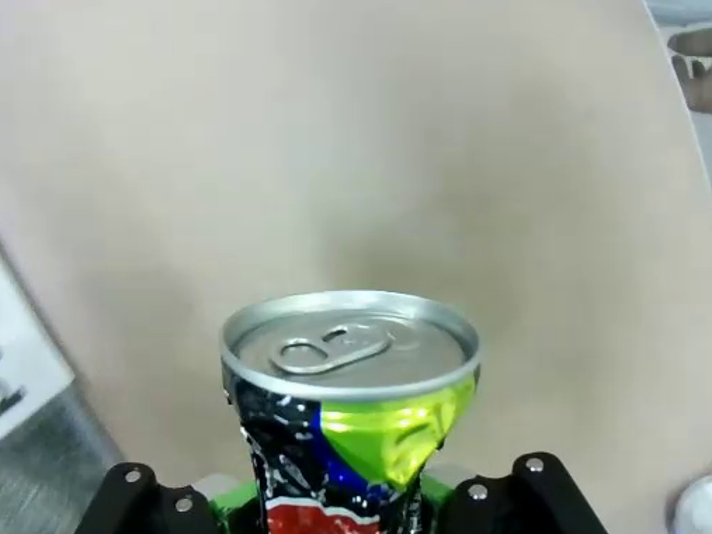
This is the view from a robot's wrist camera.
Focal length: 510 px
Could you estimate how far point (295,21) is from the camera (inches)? Around 6.9 inches.
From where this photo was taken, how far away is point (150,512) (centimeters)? Point (150,512) sits about 9.8 centimeters away.
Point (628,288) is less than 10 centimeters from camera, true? Nope
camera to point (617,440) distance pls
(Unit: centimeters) About 21.5 centimeters.
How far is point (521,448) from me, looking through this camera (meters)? It's 0.217 meters away.
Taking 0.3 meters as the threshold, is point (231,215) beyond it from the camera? Nope
